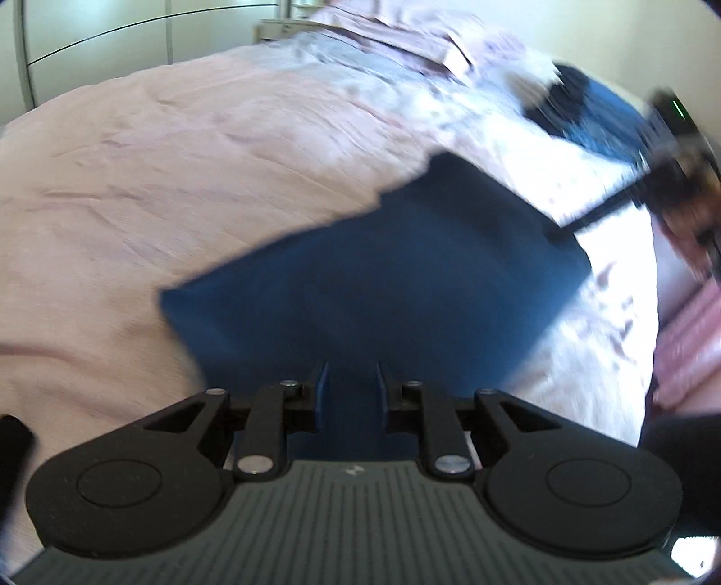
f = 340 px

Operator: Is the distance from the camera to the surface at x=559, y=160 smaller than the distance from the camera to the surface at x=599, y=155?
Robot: Yes
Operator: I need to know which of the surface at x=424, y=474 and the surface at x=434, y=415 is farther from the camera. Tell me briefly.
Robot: The farther one is the surface at x=434, y=415.
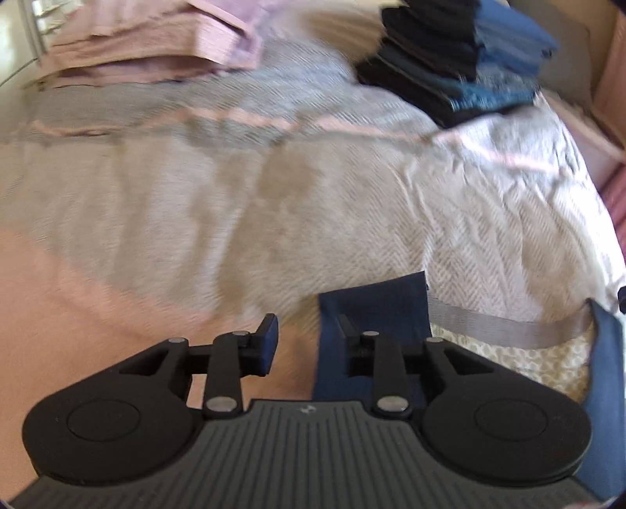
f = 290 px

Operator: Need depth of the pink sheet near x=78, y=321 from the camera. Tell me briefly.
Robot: Maybe 0.206 m.
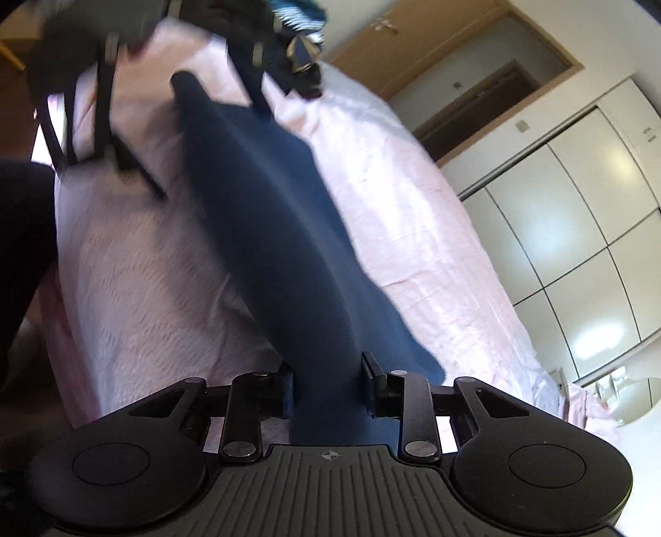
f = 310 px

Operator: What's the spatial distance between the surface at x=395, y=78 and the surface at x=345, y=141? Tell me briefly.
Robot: 2.244 m or so.
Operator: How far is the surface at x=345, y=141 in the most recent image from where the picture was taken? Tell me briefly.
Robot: Somewhere near 0.597 m.
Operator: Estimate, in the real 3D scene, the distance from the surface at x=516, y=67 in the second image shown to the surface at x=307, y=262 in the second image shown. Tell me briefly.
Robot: About 0.478 m, straight-line.
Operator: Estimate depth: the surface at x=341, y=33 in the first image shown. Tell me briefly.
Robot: Roughly 0.965 m.
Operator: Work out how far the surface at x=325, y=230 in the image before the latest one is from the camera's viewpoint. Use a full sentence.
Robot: The camera is 0.225 m from the surface at x=325, y=230 in the image before the latest one.
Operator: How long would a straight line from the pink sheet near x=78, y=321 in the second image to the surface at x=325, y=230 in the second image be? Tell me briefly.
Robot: Estimated: 0.248 m.
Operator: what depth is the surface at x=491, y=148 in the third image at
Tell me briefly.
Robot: Maybe 2.067 m.
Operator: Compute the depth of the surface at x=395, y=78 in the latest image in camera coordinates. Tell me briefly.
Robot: Maybe 2.194 m.
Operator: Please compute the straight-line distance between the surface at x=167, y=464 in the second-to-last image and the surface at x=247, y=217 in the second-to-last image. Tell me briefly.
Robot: roughly 0.218 m
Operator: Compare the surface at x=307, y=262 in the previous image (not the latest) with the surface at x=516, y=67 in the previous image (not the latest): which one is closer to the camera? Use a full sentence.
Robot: The surface at x=307, y=262 in the previous image (not the latest) sits closer.
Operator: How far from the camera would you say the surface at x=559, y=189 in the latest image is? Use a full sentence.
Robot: The surface at x=559, y=189 in the latest image sits about 1.820 m away.
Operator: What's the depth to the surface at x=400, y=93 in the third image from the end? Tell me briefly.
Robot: 0.690 m from the camera.
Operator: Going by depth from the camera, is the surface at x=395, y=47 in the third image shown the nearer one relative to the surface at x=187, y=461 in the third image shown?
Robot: No
